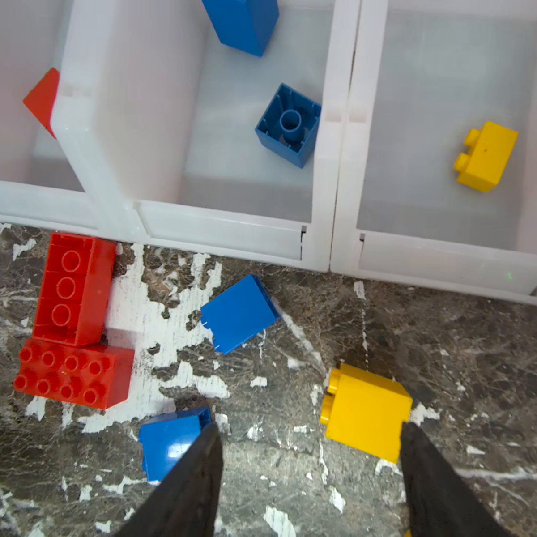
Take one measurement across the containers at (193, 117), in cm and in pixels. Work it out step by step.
Actual size ≈ 12.8 cm
Opposite edges: (56, 101), (340, 135)
Apparent size = √((340 − 56)² + (135 − 101)²) = 286 px
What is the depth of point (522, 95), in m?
0.190
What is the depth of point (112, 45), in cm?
13.7
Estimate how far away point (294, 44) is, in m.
0.207
